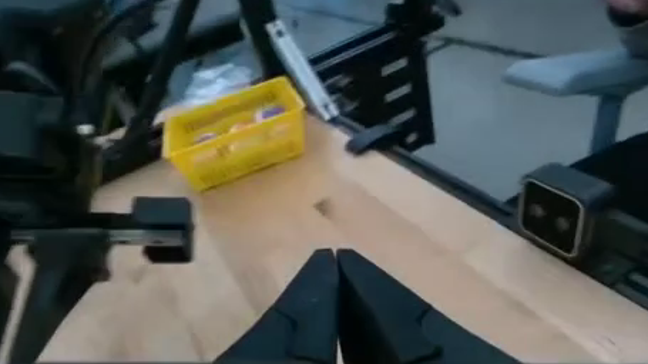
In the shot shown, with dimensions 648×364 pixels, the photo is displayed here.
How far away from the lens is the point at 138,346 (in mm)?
326

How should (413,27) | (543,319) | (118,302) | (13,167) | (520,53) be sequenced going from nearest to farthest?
1. (13,167)
2. (543,319)
3. (118,302)
4. (413,27)
5. (520,53)

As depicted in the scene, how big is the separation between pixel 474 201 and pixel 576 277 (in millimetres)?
99

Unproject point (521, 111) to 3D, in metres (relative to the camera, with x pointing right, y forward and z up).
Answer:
(0.790, 1.912, 0.282)

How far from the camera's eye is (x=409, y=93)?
72.7 centimetres

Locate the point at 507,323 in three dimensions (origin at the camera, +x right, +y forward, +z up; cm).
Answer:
(10.6, 27.6, -8.3)

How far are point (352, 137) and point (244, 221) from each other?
6.20 inches

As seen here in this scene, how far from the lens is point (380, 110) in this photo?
2.335 feet

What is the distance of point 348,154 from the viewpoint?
1.563 ft

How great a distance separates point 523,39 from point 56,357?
2628mm

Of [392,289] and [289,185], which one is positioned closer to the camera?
[392,289]

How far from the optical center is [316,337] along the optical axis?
65mm

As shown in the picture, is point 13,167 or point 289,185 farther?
point 289,185

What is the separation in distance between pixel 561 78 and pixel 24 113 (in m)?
0.601

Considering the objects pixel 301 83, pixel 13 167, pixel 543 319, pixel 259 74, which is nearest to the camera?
pixel 13 167

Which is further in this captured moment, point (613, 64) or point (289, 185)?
point (613, 64)

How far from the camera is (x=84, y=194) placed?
255 mm

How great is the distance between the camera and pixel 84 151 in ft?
0.823

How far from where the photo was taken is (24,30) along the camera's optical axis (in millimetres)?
219

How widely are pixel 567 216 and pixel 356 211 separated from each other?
0.543 ft

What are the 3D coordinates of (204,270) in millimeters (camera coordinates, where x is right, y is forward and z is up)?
(-100, 379, -75)

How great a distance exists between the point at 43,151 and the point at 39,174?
0.069 ft

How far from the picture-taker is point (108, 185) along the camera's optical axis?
551mm
